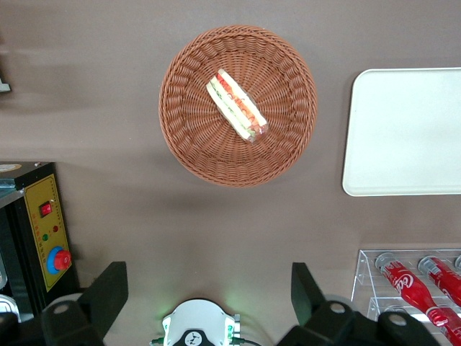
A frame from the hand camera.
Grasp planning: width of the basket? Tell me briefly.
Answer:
I'd say 0.290 meters.
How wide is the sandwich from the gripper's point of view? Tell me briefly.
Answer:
0.053 meters, roughly.
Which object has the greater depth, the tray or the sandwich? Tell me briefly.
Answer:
The tray is further.
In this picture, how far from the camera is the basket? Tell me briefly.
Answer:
Approximately 0.572 meters.
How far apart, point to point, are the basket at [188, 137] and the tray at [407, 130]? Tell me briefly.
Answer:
0.458 meters
